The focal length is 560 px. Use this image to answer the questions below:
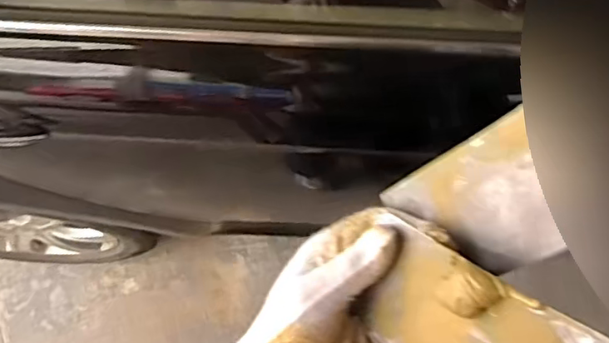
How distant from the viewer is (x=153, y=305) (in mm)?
1582

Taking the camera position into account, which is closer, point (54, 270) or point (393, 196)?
point (393, 196)

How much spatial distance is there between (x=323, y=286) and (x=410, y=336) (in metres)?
0.06

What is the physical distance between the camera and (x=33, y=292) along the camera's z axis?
1664mm

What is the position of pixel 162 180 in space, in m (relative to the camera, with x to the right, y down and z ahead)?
(-0.369, 0.024, 1.548)

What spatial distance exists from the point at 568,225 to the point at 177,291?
3.497 feet

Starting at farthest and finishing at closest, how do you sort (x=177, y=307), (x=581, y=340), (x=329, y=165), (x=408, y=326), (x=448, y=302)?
1. (x=177, y=307)
2. (x=329, y=165)
3. (x=408, y=326)
4. (x=448, y=302)
5. (x=581, y=340)

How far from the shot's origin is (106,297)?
1609mm

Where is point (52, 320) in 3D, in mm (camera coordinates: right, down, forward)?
(-674, 407, 1621)

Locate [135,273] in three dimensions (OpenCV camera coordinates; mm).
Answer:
(-458, 282, 1613)

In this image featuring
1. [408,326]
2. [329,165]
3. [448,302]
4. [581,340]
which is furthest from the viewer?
[329,165]

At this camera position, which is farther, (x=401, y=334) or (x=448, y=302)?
(x=401, y=334)

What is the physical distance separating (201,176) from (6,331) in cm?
68.2

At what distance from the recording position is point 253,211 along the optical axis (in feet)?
5.17

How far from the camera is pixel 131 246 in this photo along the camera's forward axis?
1.44 m

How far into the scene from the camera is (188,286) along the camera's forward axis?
1.58 metres

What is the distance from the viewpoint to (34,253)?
1.53m

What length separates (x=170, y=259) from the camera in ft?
5.32

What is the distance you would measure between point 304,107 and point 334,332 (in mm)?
799

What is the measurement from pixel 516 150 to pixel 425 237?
6.9cm

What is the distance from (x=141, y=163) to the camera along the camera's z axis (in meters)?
1.51

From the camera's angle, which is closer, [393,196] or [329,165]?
[393,196]

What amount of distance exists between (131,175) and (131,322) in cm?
40.1
